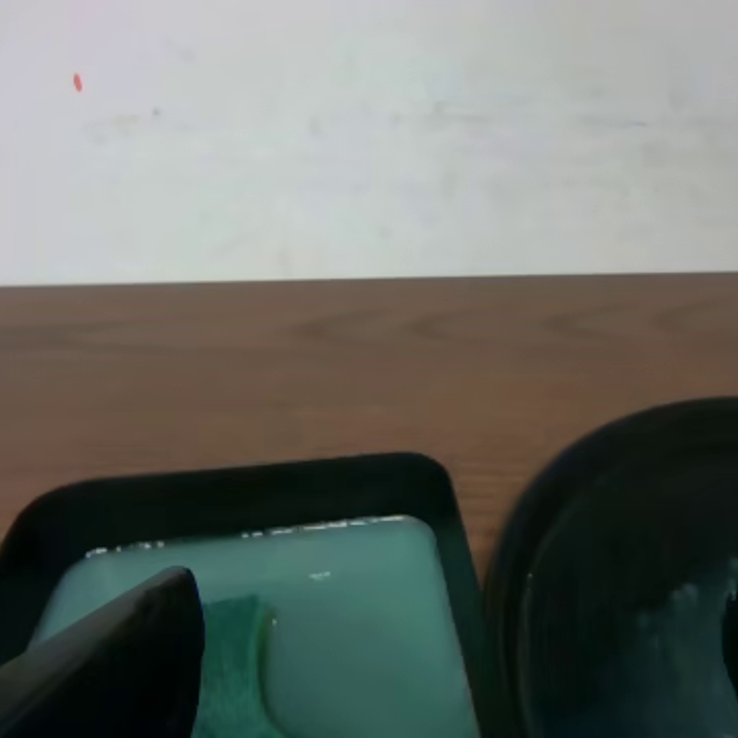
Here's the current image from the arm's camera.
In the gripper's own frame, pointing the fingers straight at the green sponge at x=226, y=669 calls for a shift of 3.4 inches left and 5.1 inches down.
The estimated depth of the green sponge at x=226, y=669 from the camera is 9.4 inches.
